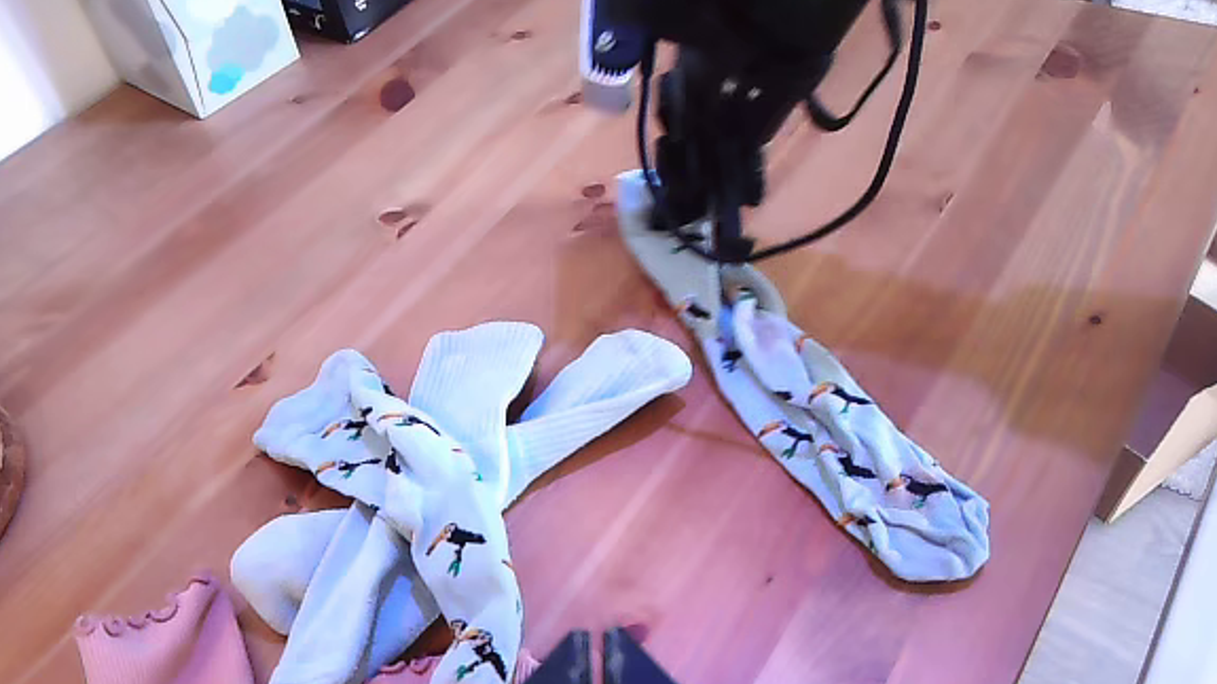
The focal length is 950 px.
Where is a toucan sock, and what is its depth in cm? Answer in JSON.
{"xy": [881, 488], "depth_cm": 41.6}
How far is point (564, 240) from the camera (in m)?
0.579
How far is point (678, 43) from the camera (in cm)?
44.4
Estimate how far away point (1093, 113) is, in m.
0.598
